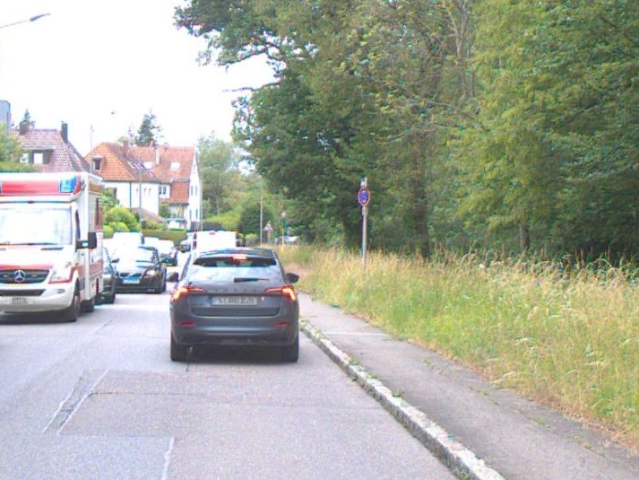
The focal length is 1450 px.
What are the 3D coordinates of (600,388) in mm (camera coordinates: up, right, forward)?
(-1205, 2385, 12468)

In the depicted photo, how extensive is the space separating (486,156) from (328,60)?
13.4m

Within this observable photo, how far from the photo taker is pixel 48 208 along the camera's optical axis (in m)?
28.2

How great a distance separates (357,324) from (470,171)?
30.9 feet

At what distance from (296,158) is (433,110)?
1626 centimetres

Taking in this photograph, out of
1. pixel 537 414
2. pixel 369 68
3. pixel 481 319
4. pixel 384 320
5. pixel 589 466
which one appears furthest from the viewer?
pixel 369 68

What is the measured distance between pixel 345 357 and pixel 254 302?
153 cm

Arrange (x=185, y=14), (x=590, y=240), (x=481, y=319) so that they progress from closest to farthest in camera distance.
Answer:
(x=481, y=319) < (x=590, y=240) < (x=185, y=14)

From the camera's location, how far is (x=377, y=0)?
41.8m

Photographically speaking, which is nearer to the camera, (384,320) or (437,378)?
(437,378)

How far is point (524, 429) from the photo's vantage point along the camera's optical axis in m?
11.7

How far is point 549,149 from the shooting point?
94.6 feet

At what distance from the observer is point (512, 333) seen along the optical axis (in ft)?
55.4

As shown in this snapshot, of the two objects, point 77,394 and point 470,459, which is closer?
point 470,459

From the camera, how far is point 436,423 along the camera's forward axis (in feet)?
38.5

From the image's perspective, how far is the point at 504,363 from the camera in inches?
609

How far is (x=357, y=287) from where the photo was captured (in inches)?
1289

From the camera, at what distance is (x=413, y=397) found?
1404cm

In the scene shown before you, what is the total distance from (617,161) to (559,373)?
1204 cm

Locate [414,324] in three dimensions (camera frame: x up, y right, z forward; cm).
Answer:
(-126, 148, 2287)

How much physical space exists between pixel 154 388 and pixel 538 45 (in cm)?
1547

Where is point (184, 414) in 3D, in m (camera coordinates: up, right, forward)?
(-1.50, -1.22, 13.03)

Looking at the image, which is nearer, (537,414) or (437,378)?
(537,414)
